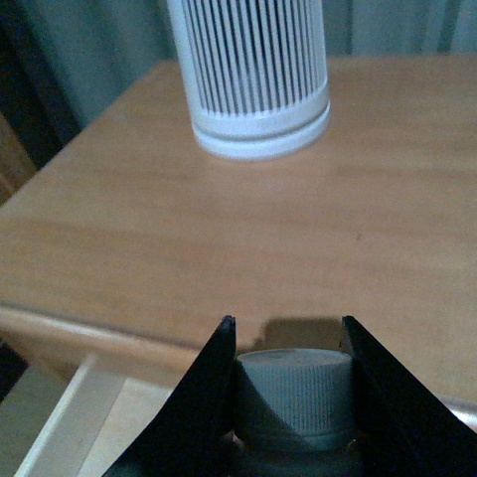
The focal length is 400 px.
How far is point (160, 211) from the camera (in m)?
0.301
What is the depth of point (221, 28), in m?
0.268
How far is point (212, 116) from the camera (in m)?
0.318
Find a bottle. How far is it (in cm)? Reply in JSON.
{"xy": [295, 429], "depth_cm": 7.7}
